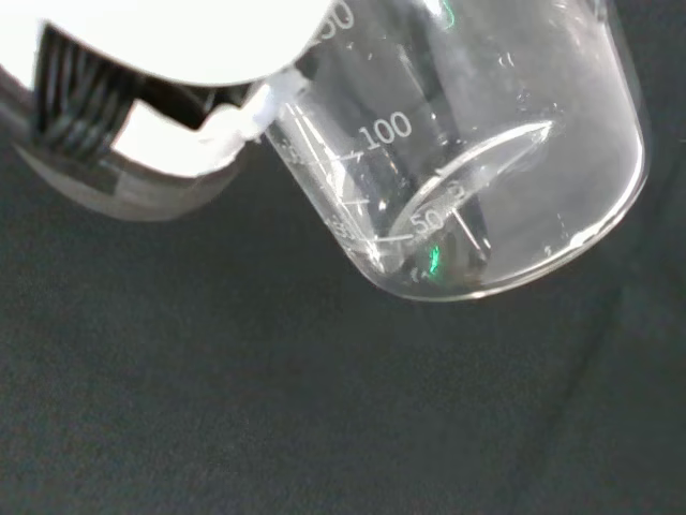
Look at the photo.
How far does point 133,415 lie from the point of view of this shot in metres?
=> approximately 0.234 meters
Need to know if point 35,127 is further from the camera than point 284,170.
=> no
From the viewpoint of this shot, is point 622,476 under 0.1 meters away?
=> no
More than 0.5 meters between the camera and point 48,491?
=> no
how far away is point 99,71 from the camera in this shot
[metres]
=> approximately 0.114 meters
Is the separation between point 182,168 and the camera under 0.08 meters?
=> no
